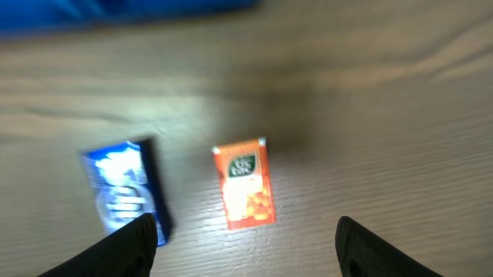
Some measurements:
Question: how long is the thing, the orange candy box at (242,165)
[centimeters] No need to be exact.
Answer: 7 centimeters

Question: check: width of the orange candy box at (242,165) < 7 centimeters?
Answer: yes

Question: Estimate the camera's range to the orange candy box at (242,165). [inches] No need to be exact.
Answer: 7 inches

